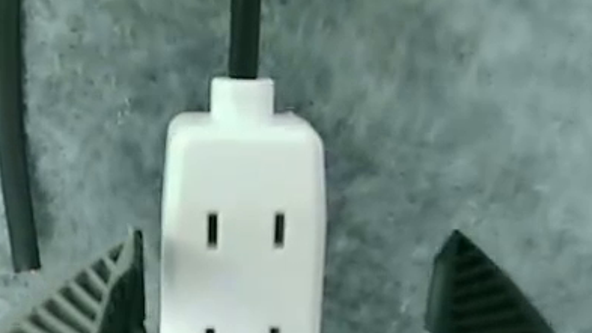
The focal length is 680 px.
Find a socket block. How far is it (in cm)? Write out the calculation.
Location: (243, 222)
Opposite edges: (161, 230), (324, 233)
Apparent size = √((324 - 161)² + (233 - 230)²) = 163 px
Real size ≈ 2.9 cm
Distance = focal length × real size / apparent size = 680 × 2.9 / 163 = 12.1 cm
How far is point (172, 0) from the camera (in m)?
0.135
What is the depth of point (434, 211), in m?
0.144
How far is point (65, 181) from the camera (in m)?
0.139
